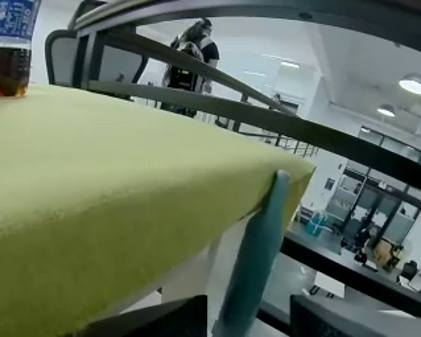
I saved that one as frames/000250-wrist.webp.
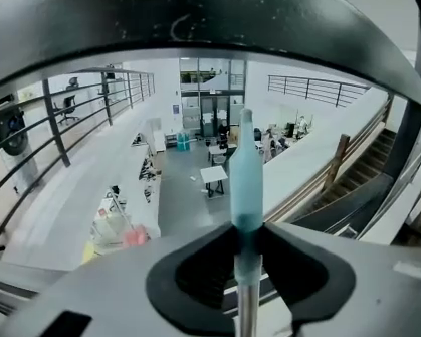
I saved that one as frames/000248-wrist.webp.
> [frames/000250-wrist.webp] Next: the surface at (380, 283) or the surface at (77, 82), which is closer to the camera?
The surface at (380, 283).
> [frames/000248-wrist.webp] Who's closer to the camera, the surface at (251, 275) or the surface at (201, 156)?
The surface at (251, 275).
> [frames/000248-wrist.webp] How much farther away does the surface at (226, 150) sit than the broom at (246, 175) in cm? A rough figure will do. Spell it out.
Five hundred thirty-seven centimetres.
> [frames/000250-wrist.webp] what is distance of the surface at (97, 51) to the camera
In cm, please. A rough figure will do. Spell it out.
Fifty-eight centimetres.
